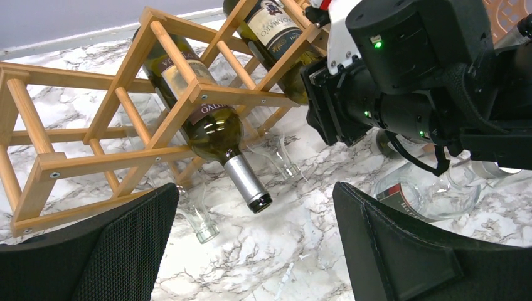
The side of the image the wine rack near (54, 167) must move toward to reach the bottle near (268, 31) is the right.
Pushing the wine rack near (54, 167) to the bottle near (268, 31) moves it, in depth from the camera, farther
